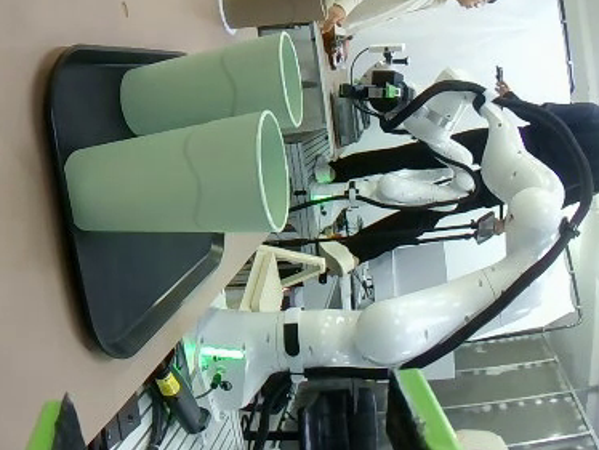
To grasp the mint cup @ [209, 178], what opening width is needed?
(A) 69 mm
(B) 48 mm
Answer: (A)
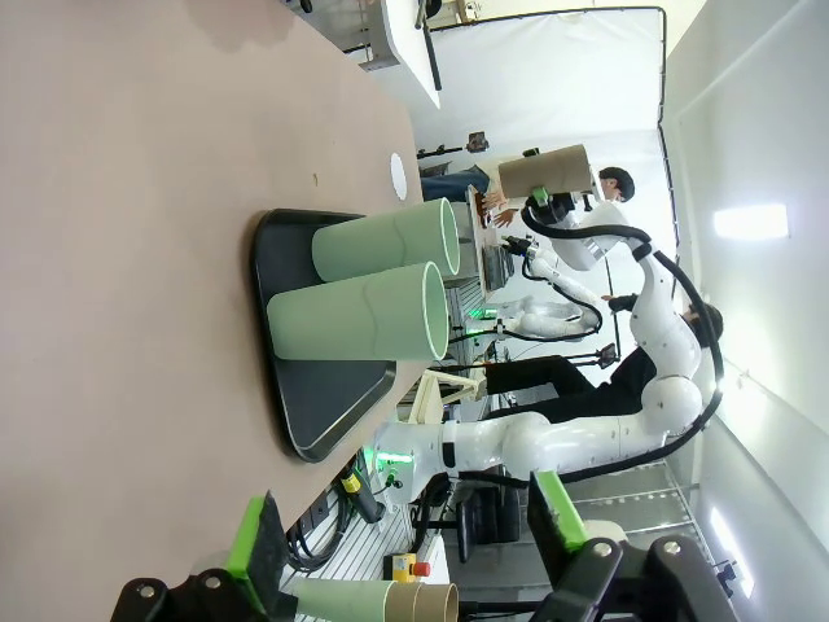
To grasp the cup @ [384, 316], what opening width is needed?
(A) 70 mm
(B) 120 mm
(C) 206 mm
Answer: (A)
